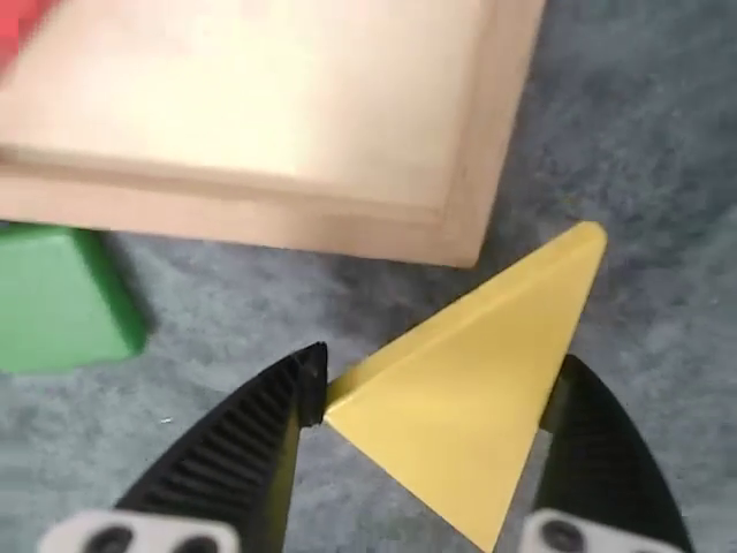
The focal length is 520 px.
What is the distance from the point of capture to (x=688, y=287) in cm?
11.9

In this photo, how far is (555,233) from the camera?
0.375ft

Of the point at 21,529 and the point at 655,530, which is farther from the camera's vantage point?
the point at 21,529

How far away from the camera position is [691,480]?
0.15 meters

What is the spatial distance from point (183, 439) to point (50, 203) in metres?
0.05

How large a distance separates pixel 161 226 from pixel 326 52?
0.155 ft

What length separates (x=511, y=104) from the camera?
92mm

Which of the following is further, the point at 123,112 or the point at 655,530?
the point at 123,112

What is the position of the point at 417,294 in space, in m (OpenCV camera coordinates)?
(0.009, 0.004, 0.123)

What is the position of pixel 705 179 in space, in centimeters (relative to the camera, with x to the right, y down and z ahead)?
(6.7, -2.0, 10.7)

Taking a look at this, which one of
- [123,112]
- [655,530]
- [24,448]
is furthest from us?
[24,448]

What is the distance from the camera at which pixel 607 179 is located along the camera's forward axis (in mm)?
108

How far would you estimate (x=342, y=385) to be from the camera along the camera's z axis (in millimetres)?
114

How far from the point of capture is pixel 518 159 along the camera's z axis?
10.7 cm

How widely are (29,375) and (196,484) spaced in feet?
0.28

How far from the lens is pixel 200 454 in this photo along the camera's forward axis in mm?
88

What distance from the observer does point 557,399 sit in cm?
11.1

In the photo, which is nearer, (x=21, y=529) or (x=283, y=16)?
(x=283, y=16)

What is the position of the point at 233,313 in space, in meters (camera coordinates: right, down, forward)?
(-0.036, 0.009, 0.126)

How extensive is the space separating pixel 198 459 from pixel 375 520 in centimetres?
9.3

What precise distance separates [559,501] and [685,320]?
0.216 feet

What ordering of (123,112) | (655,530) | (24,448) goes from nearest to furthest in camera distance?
1. (655,530)
2. (123,112)
3. (24,448)

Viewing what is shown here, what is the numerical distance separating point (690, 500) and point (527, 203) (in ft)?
0.36
